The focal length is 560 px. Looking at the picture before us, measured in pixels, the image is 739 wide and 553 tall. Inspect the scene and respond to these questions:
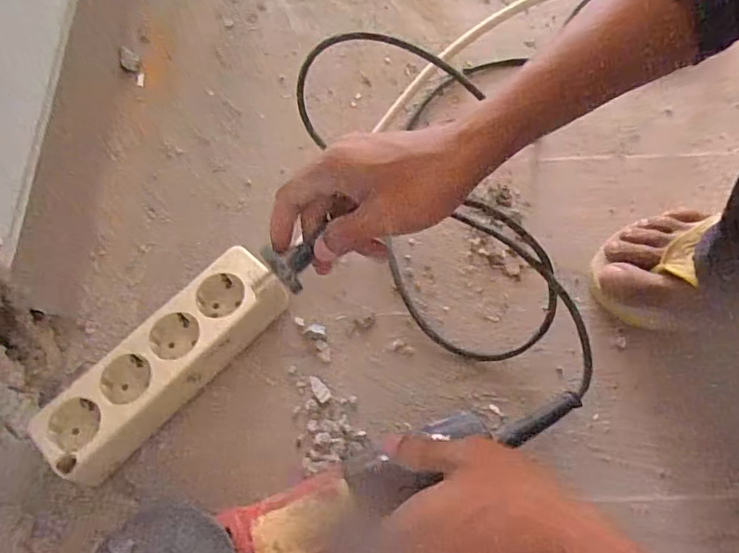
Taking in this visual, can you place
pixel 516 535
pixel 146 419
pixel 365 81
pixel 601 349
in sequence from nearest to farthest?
pixel 516 535, pixel 146 419, pixel 601 349, pixel 365 81

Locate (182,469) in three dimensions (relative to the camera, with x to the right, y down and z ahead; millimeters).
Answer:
(-142, 147, 422)

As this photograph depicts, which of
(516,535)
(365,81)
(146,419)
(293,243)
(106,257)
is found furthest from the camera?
(365,81)

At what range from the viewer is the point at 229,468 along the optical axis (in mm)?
425

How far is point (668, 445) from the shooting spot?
42.2 cm

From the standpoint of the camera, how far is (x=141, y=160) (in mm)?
528

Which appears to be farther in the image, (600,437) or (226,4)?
(226,4)

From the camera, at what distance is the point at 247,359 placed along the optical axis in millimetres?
451

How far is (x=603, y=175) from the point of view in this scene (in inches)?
20.45

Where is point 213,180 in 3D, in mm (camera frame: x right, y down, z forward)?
(-148, -91, 527)

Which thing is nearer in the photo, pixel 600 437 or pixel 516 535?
pixel 516 535

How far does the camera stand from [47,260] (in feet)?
1.613

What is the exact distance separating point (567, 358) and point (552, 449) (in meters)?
0.073

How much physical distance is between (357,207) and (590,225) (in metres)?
0.270

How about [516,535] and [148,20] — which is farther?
[148,20]

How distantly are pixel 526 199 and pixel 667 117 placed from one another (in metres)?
0.173

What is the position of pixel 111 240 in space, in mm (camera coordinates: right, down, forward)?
(-233, -32, 502)

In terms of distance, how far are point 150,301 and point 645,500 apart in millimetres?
421

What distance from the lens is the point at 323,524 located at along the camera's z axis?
34.4 cm

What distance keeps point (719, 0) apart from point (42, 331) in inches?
20.53

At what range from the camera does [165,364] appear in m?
0.406

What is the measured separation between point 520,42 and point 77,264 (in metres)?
0.492

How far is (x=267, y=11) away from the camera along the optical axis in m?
0.612
